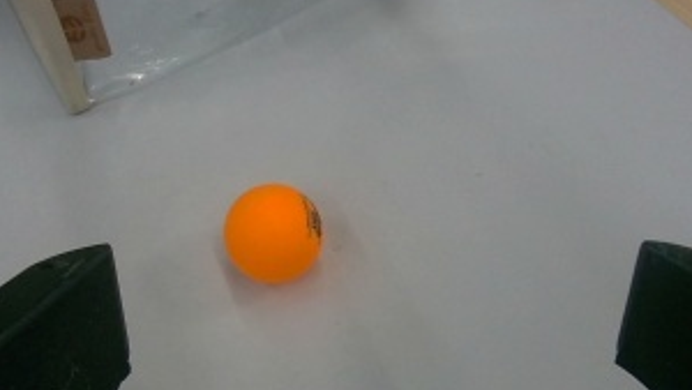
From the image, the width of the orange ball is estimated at 0.038 m.
